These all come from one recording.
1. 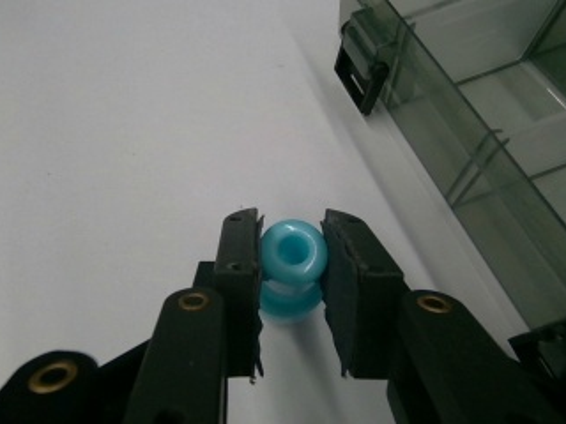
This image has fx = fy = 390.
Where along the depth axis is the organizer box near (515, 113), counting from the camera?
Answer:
15.6 centimetres
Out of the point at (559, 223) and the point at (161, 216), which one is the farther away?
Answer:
the point at (161, 216)
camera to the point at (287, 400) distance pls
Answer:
11.9 centimetres
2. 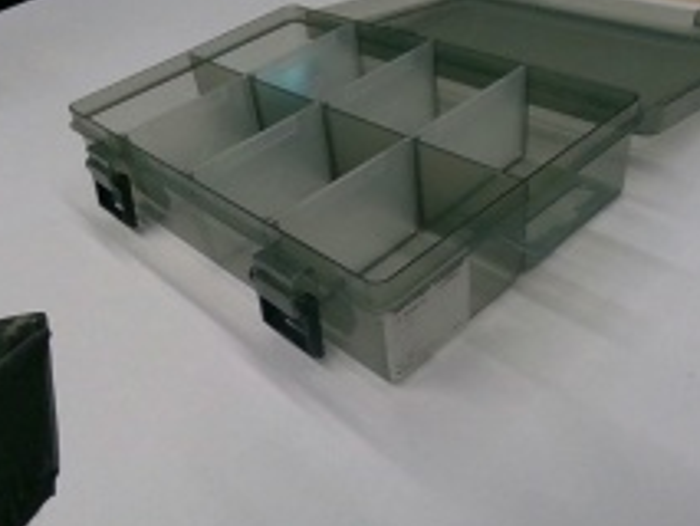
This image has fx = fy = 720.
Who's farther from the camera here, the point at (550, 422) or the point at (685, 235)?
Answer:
the point at (685, 235)
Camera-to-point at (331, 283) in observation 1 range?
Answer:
8.5 centimetres
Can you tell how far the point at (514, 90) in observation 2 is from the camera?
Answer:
27.8 centimetres
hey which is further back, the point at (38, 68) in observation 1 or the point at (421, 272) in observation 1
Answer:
the point at (38, 68) in observation 1
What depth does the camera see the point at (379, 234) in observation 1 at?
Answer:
14.0 centimetres
